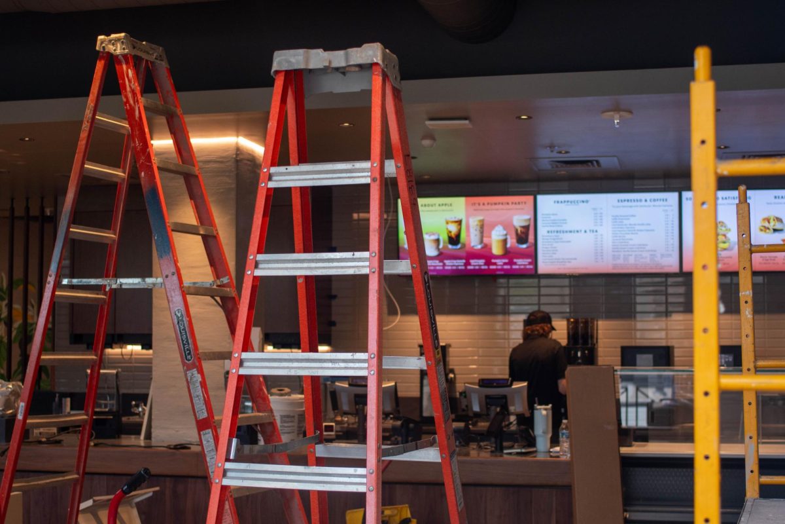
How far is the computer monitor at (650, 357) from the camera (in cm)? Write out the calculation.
Opposite edges: (620, 356), (674, 356)
Physical size ~ 38.5 cm
Size in pixels = 674 - 620 = 54 px
Focal length ~ 920 px
Distance from the camera = focal length * physical size / size in pixels = 920 * 38.5 / 54 = 655.9 cm
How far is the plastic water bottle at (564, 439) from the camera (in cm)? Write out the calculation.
Opposite edges: (563, 419), (565, 458)
Physical size ~ 18.4 cm
Size in pixels = sqrt((565 - 563)**2 + (458 - 419)**2) = 39 px
Distance from the camera = focal length * physical size / size in pixels = 920 * 18.4 / 39 = 434.1 cm
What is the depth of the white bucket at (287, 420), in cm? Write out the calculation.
Opposite edges: (287, 395), (287, 441)
Physical size ~ 23.2 cm
Size in pixels = 441 - 395 = 46 px
Distance from the camera = focal length * physical size / size in pixels = 920 * 23.2 / 46 = 464.0 cm
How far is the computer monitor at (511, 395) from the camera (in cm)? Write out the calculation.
Opposite edges: (466, 400), (527, 398)
Physical size ~ 34.7 cm
Size in pixels = sqrt((527 - 466)**2 + (400 - 398)**2) = 61 px
Distance from the camera = focal length * physical size / size in pixels = 920 * 34.7 / 61 = 523.3 cm
